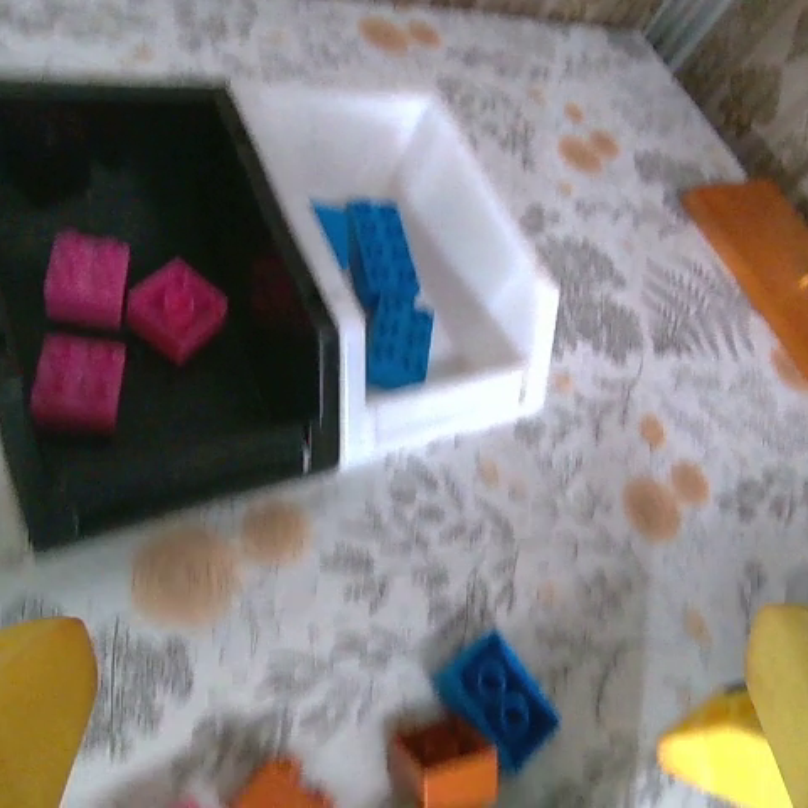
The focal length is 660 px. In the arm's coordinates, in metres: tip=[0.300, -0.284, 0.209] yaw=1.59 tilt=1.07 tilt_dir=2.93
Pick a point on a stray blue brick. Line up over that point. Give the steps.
Stray blue brick: at (485, 685)
Going straight down, the gripper lands at: (217, 755)
Offset right in the picture ≈ 0.106 m
Offset up in the picture ≈ 0.028 m
Picture right, in the arm's axes = (cos(yaw), sin(yaw)) = (cos(1.59), sin(1.59)) = (-0.019, 1.000)
Picture up, in the arm's axes = (-sin(yaw), cos(yaw)) = (-1.000, -0.019)
Move = offset right × picture right + offset up × picture up = 0.106 × (-0.019, 1.000) + 0.028 × (-1.000, -0.019) = (-0.030, 0.105) m
Goal = tip + move = (0.300, -0.284) + (-0.030, 0.105) = (0.270, -0.179) m
Length of the move = √((-0.030)² + 0.105²) = 0.109 m
Already lined up (within 0.02 m)? 0.109 ≥ 0.02, so no
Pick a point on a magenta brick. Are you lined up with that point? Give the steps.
Magenta brick: at (177, 310)
Going straight down, the gripper lands at: (217, 755)
Offset right in the picture ≈ -0.049 m
Offset up in the picture ≈ 0.176 m
Picture right, in the arm's axes = (cos(yaw), sin(yaw)) = (cos(1.59), sin(1.59)) = (-0.019, 1.000)
Picture up, in the arm's axes = (-sin(yaw), cos(yaw)) = (-1.000, -0.019)
Move = offset right × picture right + offset up × picture up = -0.049 × (-0.019, 1.000) + 0.176 × (-1.000, -0.019) = (-0.175, -0.052) m
Goal = tip + move = (0.300, -0.284) + (-0.175, -0.052) = (0.125, -0.336) m
Length of the move = √((-0.175)² + (-0.052)²) = 0.183 m
Lined up (within 0.02 m)? 0.183 ≥ 0.02, so no
